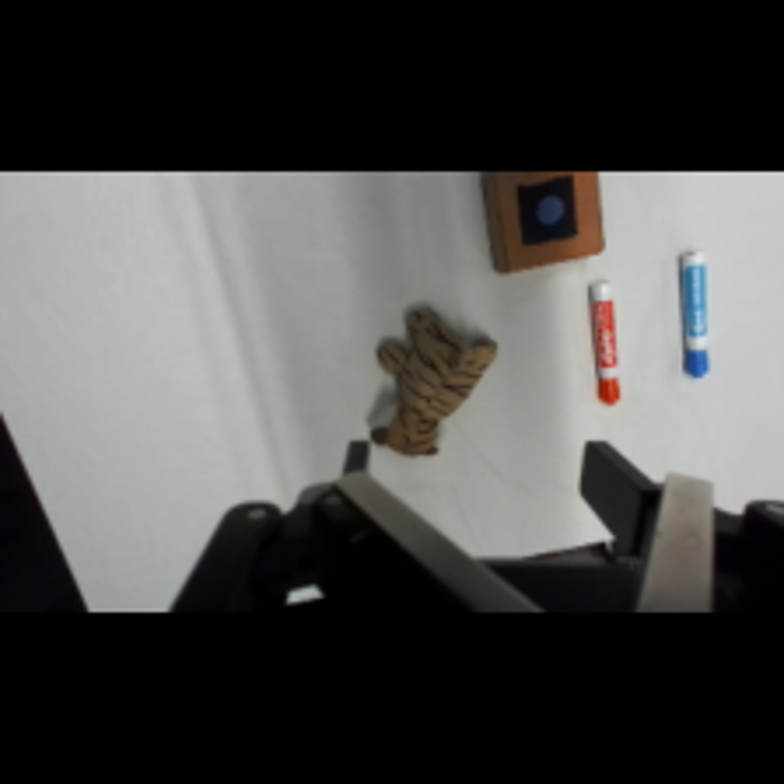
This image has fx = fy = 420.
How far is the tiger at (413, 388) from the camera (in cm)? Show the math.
Real size ≈ 14.1 cm
Opposite edges: (380, 441), (453, 326)
Apparent size = √((453 − 380)² + (441 − 326)²) = 136 px
Distance = focal length × real size ÷ apparent size = 420 × 14.1 ÷ 136 = 43.5 cm
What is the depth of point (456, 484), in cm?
46.7
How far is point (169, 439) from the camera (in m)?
0.442
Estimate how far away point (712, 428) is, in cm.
46.2
